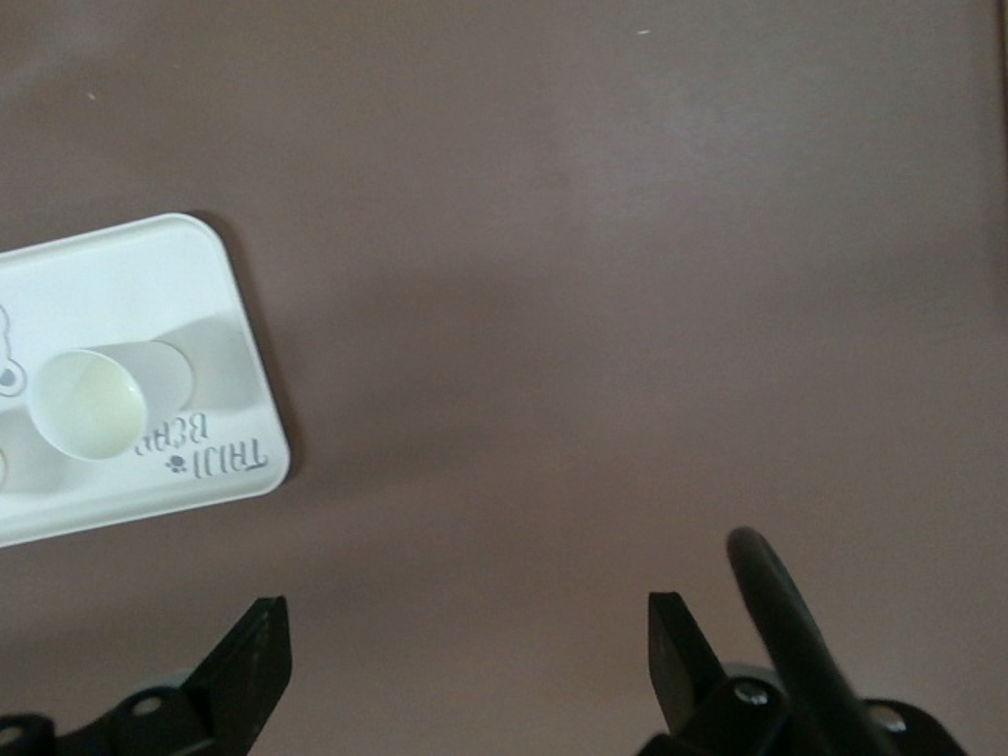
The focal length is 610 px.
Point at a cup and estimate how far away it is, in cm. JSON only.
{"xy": [96, 402], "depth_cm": 42.7}
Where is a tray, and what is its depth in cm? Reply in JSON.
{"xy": [142, 266], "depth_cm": 44.7}
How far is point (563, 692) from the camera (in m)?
0.533
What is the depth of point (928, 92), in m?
0.409
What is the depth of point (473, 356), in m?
0.462
